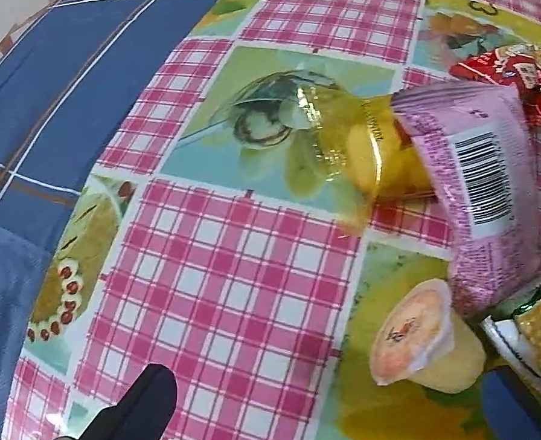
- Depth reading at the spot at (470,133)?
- Roughly 114 mm.
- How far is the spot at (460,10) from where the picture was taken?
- Approximately 250 mm.
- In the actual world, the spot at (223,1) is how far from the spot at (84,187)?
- About 202 mm apart.
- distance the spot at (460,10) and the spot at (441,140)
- Just about 224 mm.
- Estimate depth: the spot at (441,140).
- It's about 118 mm away.
